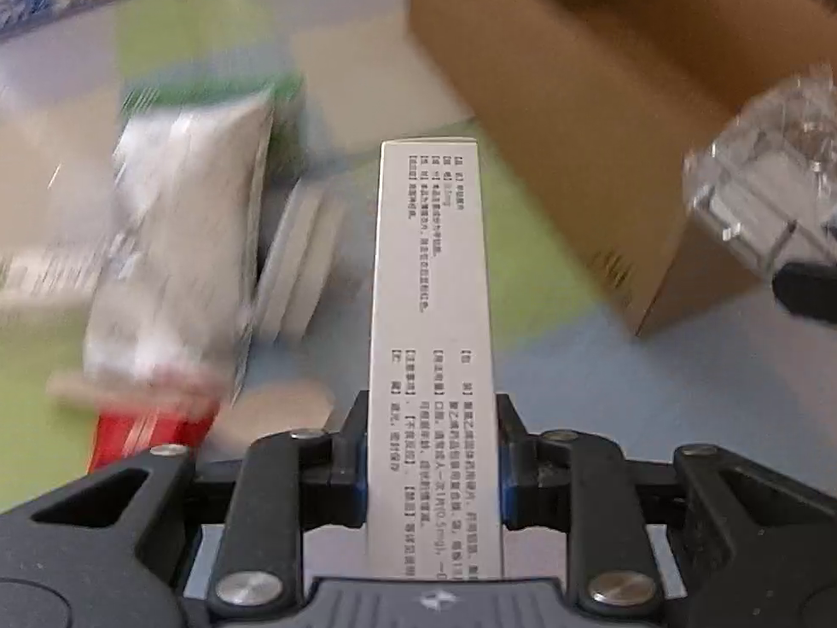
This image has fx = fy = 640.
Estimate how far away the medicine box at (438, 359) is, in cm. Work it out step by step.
True size: about 2.4 cm
Edge pixels: (369, 361), (492, 358)
Size in pixels = sqrt((492 - 369)^2 + (361 - 358)^2) = 123 px
Depth = focal length * true size / size in pixels = 640 * 2.4 / 123 = 12.5 cm
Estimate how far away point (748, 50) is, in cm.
42.5
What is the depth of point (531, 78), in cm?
34.4
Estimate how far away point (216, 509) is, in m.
0.09
